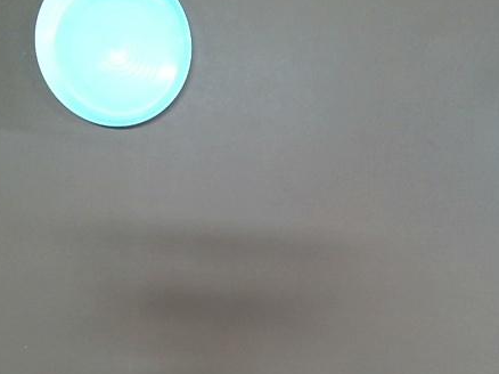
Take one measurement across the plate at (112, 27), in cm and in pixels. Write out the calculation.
Actual size ≈ 18.6 cm
Edges: (35, 48), (190, 48)
Apparent size = 190 − 35 = 155 px
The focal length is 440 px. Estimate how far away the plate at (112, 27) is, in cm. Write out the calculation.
Distance = focal length × actual size / apparent size = 440 × 18.6 / 155 = 52.8 cm
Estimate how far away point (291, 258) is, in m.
0.60
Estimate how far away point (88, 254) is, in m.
0.60
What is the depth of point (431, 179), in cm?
58.6
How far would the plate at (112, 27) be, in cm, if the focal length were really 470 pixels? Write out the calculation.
Distance = focal length × actual size / apparent size = 470 × 18.6 / 155 = 56.4 cm
